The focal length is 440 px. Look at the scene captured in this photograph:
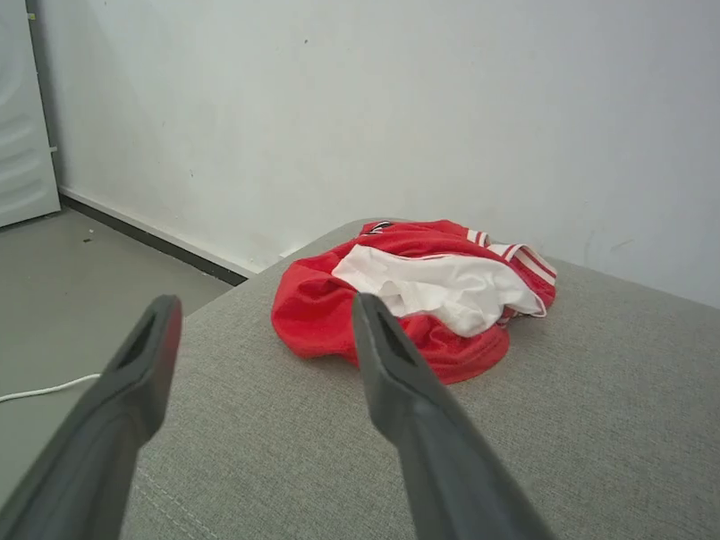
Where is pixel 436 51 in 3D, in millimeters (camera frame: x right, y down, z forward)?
(116, -333, 682)

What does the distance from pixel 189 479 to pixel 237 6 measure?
33.56 inches

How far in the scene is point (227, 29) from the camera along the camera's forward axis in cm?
83.8

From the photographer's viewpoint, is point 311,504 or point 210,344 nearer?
point 311,504

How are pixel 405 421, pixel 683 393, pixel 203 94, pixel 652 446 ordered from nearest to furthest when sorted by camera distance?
pixel 405 421
pixel 652 446
pixel 683 393
pixel 203 94

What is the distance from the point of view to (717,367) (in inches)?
15.15

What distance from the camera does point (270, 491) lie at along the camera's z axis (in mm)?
264

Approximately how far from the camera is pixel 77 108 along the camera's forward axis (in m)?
1.194

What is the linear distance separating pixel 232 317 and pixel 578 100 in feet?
1.768

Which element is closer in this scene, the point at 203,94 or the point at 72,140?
the point at 203,94

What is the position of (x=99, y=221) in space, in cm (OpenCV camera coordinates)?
(-87.6, -16.1, 137.4)

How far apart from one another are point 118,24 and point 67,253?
0.652 metres

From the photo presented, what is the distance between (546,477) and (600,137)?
0.510m

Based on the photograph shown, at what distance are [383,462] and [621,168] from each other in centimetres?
55.0

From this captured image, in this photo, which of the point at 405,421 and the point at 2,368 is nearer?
the point at 405,421

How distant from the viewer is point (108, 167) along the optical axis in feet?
4.036

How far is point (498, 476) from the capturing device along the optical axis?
66mm

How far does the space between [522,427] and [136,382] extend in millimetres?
285

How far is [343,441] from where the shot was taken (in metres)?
0.290

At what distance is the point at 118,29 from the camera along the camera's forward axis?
982 millimetres

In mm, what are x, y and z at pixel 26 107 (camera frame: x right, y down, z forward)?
(-979, -479, 1133)

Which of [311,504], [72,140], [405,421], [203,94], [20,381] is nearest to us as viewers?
[405,421]

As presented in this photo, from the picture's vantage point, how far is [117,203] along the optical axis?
1.279m
